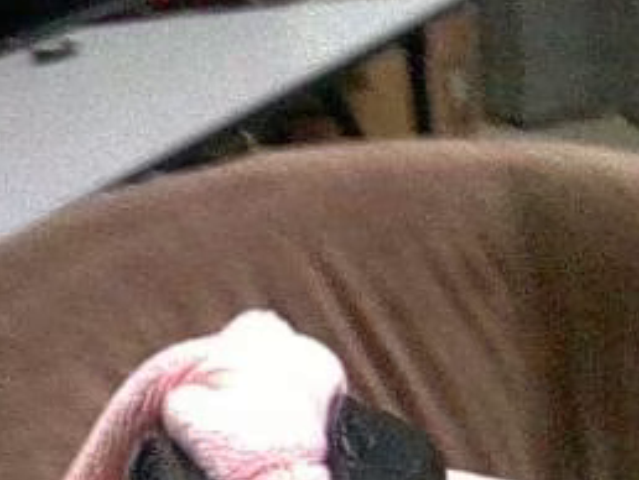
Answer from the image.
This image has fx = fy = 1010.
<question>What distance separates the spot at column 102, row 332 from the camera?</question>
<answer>Around 60.1 cm.</answer>
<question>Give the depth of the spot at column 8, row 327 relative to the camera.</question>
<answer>Maybe 57.6 cm.</answer>
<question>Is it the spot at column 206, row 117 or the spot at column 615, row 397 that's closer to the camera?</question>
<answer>The closer one is the spot at column 615, row 397.</answer>
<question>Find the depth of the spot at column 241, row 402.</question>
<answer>That's 8.8 cm.</answer>
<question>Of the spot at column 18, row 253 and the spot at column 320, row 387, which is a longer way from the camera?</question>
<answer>The spot at column 18, row 253 is farther.</answer>
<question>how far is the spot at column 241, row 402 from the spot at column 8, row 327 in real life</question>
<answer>They're about 52.0 cm apart.</answer>
